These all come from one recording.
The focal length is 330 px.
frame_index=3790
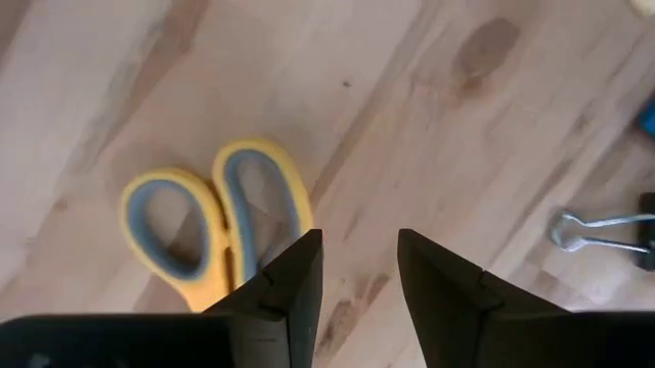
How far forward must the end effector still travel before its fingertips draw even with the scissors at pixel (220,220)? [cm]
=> Around 2.3 cm to go.
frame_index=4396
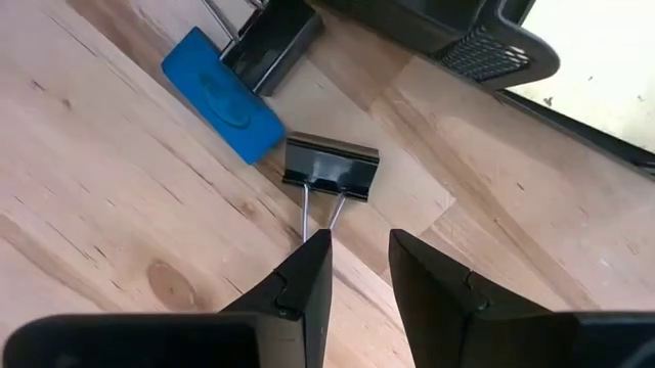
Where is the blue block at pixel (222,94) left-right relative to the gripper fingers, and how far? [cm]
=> That's 4.9 cm to the left.
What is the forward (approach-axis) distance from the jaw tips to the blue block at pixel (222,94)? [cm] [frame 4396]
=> 2.5 cm.
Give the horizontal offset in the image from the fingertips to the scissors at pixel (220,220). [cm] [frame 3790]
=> Estimate: 5.5 cm to the left.
